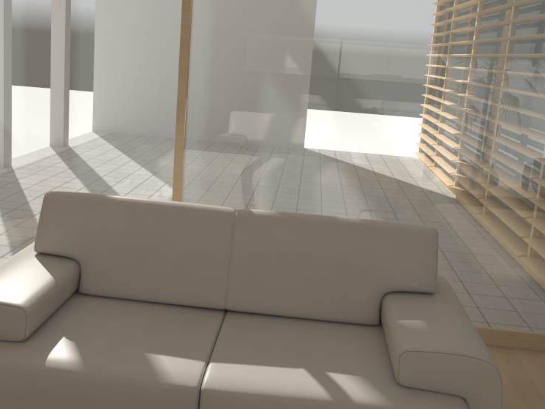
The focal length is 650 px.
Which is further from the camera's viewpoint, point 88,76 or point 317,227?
point 88,76

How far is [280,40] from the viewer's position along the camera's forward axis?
346 cm

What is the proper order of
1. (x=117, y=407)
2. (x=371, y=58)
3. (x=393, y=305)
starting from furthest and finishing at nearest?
(x=371, y=58)
(x=393, y=305)
(x=117, y=407)

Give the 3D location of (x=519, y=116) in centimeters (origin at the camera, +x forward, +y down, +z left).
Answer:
(346, -47, -131)

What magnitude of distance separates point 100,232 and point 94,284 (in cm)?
23

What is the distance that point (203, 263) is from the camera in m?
2.81

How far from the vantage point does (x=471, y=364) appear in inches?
89.5

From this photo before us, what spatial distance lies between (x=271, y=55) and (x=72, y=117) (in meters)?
1.19

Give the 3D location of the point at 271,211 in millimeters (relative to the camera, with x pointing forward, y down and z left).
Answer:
(2889, 32, 7)

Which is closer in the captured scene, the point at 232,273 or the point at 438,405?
the point at 438,405

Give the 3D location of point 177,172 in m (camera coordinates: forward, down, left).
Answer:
(3.65, -0.18, 0.54)

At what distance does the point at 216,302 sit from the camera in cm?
280

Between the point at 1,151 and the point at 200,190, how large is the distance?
1203 mm

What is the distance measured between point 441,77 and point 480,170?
55 centimetres

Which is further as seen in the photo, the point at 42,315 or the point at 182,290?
the point at 182,290

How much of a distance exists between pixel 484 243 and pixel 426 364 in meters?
1.53

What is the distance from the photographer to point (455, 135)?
351 centimetres

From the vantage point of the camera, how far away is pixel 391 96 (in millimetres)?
3485

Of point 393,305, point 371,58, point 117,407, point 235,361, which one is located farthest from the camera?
point 371,58

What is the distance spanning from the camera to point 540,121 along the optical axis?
11.4 feet

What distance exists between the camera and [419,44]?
3.42 metres

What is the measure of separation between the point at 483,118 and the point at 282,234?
1396 millimetres

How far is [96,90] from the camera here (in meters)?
3.61
